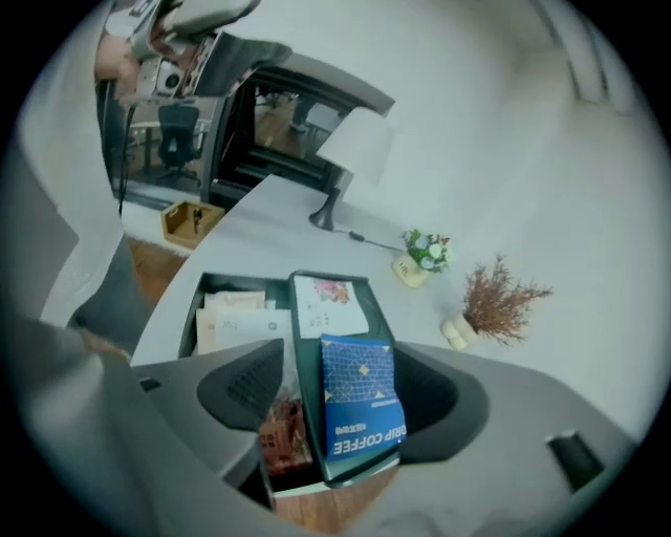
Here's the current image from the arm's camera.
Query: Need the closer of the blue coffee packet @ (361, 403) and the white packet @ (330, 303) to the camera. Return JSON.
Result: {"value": "blue coffee packet"}
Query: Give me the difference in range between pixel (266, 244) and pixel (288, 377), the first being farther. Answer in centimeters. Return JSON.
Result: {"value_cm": 19.0}
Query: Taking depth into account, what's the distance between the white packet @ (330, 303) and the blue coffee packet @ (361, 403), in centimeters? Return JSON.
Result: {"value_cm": 11.8}
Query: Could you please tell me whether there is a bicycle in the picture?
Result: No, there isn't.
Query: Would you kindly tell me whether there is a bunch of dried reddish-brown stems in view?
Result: Yes, there is.
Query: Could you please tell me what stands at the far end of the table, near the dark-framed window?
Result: It is a table lamp with a white shade.
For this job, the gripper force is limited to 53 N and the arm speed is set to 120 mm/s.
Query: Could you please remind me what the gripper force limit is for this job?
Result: It is 53 N.
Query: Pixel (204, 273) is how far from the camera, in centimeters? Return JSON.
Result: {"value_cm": 17.2}
